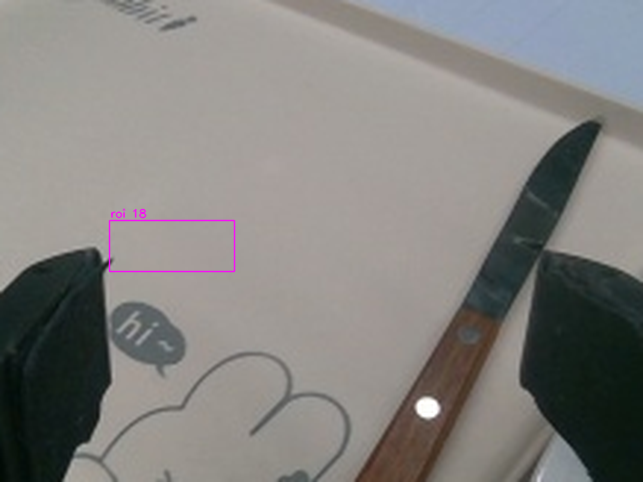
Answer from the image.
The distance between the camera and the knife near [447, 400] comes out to 17.2 centimetres.
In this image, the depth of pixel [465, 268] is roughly 21.2 centimetres.
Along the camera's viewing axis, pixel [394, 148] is 25.4 centimetres out.
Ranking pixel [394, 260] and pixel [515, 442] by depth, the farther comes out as pixel [394, 260].
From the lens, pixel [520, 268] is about 20.7 centimetres away.
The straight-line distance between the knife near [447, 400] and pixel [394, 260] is 5.8 centimetres.
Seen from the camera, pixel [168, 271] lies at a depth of 21.9 centimetres.
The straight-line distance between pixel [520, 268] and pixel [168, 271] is 11.6 centimetres.
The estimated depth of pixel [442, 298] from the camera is 20.5 centimetres.
